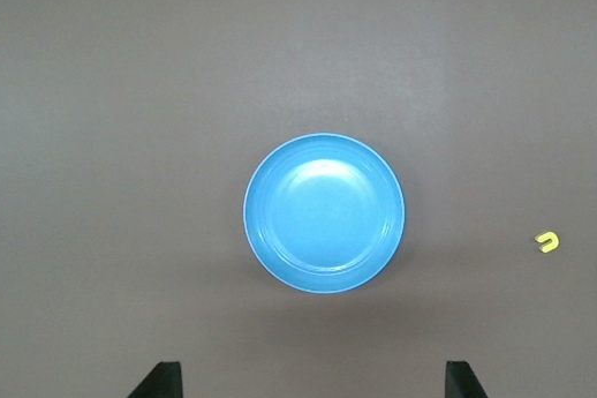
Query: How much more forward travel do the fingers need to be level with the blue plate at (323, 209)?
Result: 16.0 in
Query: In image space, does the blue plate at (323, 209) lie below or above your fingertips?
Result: above
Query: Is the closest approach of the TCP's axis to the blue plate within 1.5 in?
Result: yes
